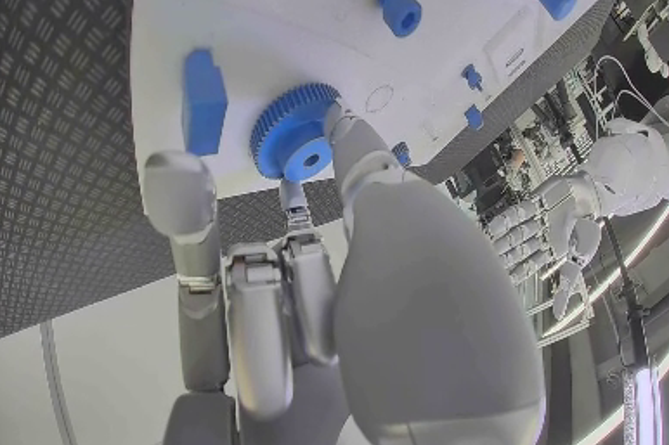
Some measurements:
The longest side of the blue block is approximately 0.03 metres.
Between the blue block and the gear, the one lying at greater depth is the gear.
